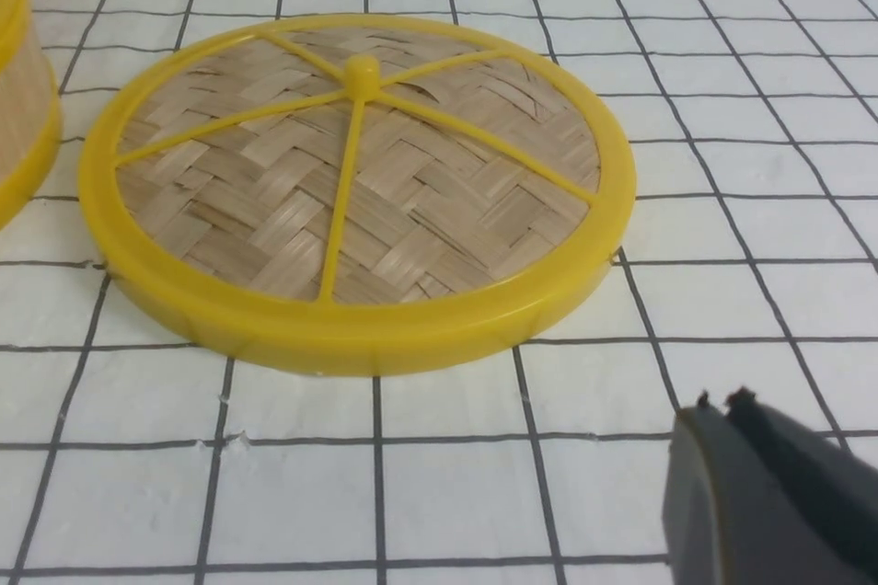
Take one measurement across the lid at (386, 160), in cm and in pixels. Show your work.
Real size ≈ 20.5 cm
Edges: (111, 182), (625, 142)
Apparent size = √((625 − 111)² + (182 − 142)²) = 516 px
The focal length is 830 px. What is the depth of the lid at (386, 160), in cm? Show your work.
Depth = focal length × real size / apparent size = 830 × 20.5 / 516 = 33.0 cm
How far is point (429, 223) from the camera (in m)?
0.290
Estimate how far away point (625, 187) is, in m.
0.322
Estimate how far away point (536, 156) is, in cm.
32.2
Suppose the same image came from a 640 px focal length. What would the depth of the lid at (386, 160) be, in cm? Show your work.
Depth = focal length × real size / apparent size = 640 × 20.5 / 516 = 25.4 cm
